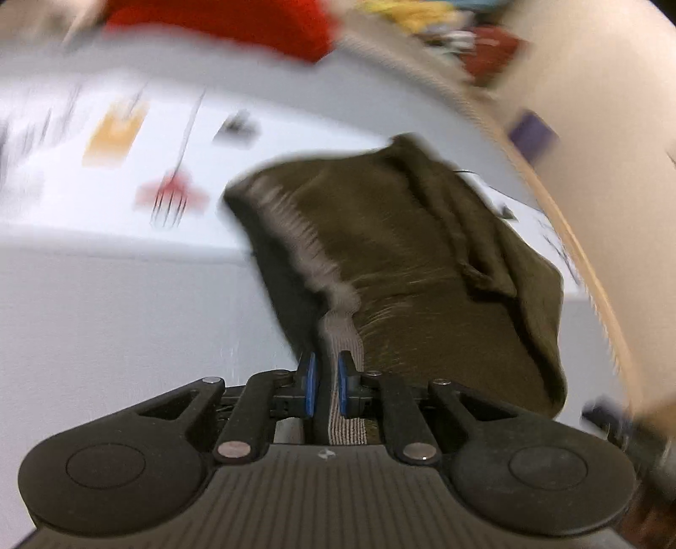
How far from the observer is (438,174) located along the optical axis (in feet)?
1.536

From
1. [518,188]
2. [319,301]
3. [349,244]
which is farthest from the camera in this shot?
[518,188]

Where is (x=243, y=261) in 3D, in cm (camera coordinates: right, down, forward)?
(-9.2, -1.3, 29.8)

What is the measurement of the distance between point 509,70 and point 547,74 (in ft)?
0.867

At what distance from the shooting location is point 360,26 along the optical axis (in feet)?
3.244

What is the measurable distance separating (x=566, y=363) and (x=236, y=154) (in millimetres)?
712

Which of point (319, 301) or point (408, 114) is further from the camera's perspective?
point (408, 114)

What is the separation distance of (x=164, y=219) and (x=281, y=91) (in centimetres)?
41.3

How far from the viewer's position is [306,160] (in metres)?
0.402

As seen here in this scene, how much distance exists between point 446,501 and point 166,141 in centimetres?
43.3

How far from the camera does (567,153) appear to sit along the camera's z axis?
112.9cm

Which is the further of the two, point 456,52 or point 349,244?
point 456,52

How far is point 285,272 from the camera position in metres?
0.287

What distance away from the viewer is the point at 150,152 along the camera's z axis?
1.031 ft

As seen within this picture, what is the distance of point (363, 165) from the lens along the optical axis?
0.460 m

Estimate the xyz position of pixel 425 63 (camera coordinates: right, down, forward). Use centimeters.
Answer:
(40.5, -96.4, 116.3)

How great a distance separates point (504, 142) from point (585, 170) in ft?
1.463

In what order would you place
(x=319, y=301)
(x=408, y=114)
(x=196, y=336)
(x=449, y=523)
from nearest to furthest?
(x=449, y=523) < (x=196, y=336) < (x=319, y=301) < (x=408, y=114)

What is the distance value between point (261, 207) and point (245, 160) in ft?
0.387

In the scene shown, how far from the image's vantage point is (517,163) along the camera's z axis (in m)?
1.029

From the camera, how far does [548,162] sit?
1.235 m

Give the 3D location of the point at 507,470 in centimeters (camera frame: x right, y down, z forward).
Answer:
(3.5, 4.0, 4.9)

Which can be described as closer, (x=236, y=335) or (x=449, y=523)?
(x=449, y=523)
